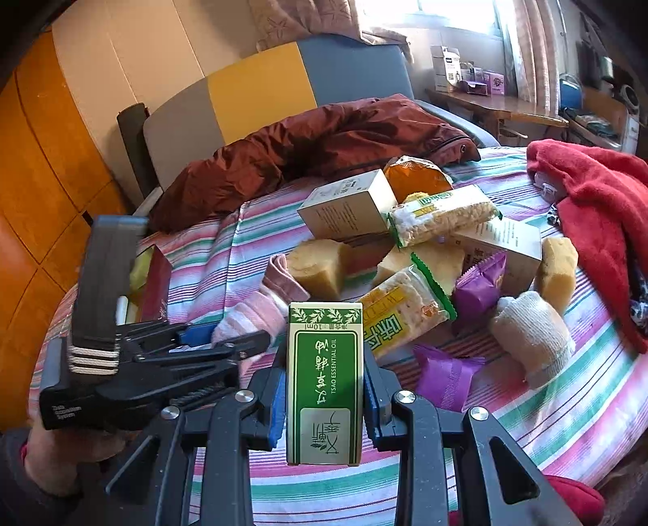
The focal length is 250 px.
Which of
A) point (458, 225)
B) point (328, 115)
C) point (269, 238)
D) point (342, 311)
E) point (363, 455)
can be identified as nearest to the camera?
point (342, 311)

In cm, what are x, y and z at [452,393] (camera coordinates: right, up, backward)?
(8.2, -7.0, -13.2)

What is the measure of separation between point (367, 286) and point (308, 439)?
17.5cm

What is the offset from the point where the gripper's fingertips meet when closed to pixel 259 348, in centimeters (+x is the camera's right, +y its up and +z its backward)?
(-4.9, -1.3, -5.1)

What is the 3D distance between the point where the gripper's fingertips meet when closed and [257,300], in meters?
0.095

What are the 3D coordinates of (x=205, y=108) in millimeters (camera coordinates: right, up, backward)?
(-451, 677, -707)

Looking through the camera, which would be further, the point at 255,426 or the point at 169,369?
the point at 169,369

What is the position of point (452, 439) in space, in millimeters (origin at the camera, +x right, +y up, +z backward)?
(42, -51, -62)

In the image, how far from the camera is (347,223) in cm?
25.9

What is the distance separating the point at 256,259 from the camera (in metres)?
0.307

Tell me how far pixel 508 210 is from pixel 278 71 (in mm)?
871

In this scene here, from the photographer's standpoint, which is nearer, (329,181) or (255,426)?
(255,426)

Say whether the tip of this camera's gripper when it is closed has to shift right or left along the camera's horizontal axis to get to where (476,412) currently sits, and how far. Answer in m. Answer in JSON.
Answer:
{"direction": "right", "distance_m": 0.050}

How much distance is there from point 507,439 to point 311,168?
44.4cm

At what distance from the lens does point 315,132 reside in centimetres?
36.7

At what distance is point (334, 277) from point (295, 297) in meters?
0.039

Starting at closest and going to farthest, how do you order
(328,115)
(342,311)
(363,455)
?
(342,311) → (363,455) → (328,115)

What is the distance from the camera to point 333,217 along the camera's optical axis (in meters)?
0.261

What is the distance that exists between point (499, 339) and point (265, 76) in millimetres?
998

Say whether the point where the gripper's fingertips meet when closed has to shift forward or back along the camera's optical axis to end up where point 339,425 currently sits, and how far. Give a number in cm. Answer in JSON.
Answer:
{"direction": "back", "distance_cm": 4.4}

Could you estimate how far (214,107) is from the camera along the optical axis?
70.7cm

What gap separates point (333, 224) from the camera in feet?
0.880

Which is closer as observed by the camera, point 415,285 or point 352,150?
point 415,285

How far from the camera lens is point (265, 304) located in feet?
0.659

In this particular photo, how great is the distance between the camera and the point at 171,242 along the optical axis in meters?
0.414

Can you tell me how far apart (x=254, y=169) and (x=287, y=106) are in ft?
1.848

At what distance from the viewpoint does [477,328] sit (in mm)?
181
